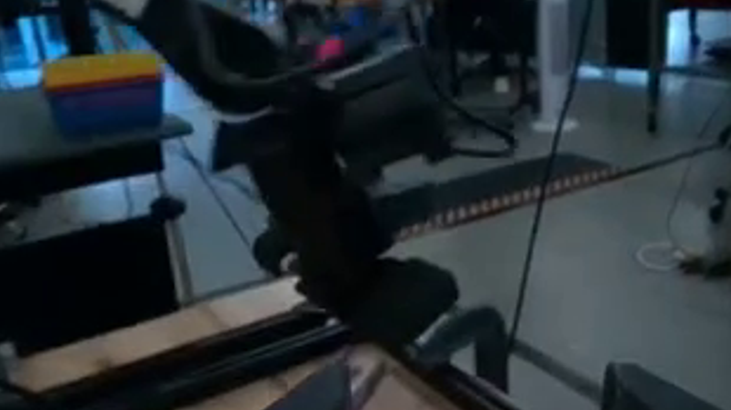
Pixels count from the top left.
the spot at (241, 326) distance to camera:
2.4 feet
z offset the spot at (524, 74) from the spot at (564, 239):
5.6 feet
the spot at (564, 239) / the spot at (621, 349) distance:
2.9 feet
the spot at (640, 128) depth estimate:
14.7 feet
depth offset the spot at (571, 274) relative to the spot at (43, 151):
5.9 feet
camera range to the spot at (621, 349):
7.3 feet
the spot at (241, 326) to the spot at (524, 74) straight line:
14.0 feet
